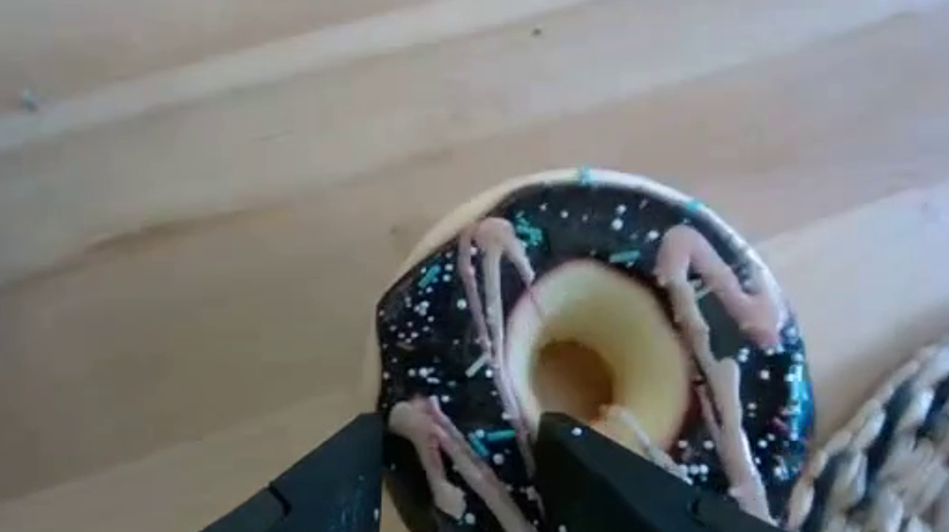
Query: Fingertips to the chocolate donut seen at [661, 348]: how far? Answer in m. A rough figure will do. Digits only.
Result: 0.04
